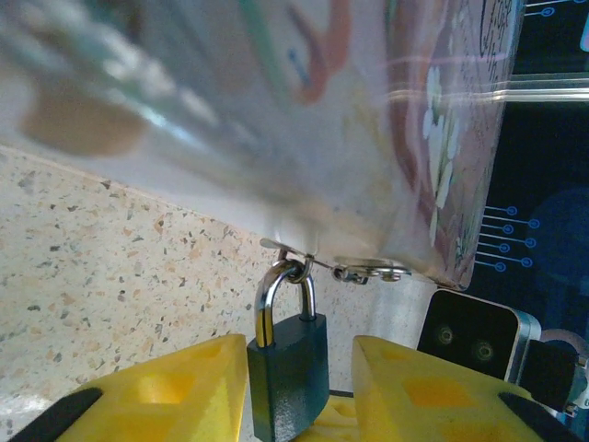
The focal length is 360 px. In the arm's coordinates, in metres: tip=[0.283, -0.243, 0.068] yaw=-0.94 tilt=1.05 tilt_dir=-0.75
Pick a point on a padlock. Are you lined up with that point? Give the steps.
Padlock: pixel (287, 368)
Where the gripper would land if lowered straight down: (291, 349)
Offset right in the image ≈ -0.003 m
Offset up in the image ≈ -0.004 m
Image right, in the arm's axes = (cos(yaw), sin(yaw)) = (cos(-0.94), sin(-0.94)) = (0.590, -0.808)
Image up, in the arm's axes = (-sin(yaw), cos(yaw)) = (0.808, 0.590)
Move = offset right * image right + offset up * image up = -0.003 * (0.590, -0.808) + (-0.004) * (0.808, 0.590) = (-0.005, 0.000) m
Goal = tip + move = (0.283, -0.243) + (-0.005, 0.000) = (0.278, -0.243) m
Length of the move = sqrt((-0.005)^2 + 0.000^2) = 0.005 m
Lined up (within 0.02 m)? 0.005 < 0.02, so yes
